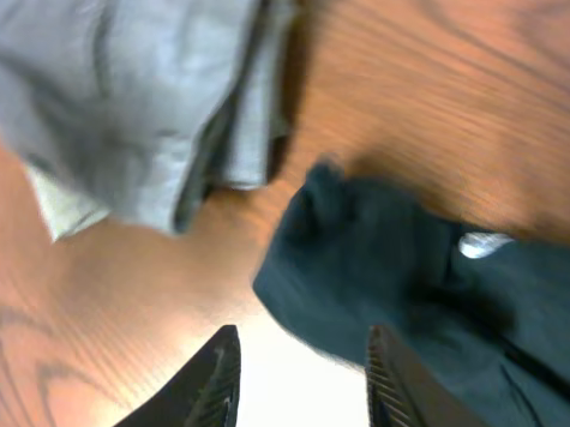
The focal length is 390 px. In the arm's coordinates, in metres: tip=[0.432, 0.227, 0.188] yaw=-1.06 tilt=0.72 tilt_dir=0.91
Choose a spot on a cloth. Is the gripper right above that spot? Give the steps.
Cloth: pixel (120, 86)
Where the gripper would land: (391, 320)
Offset right in the picture ≈ -0.178 m
Offset up in the picture ≈ 0.164 m
Picture right, in the arm's axes = (cos(yaw), sin(yaw)) = (cos(-1.06), sin(-1.06)) = (0.489, -0.872)
Picture up, in the arm's axes = (-sin(yaw), cos(yaw)) = (0.872, 0.489)
Move = offset right × picture right + offset up × picture up = -0.178 × (0.489, -0.872) + 0.164 × (0.872, 0.489) = (0.056, 0.235) m
Target = tip + move = (0.432, 0.227) + (0.056, 0.235) = (0.488, 0.462) m
Length of the move = √(0.056² + 0.235²) = 0.242 m
Lined up (within 0.02 m)? 0.242 ≥ 0.02, so no
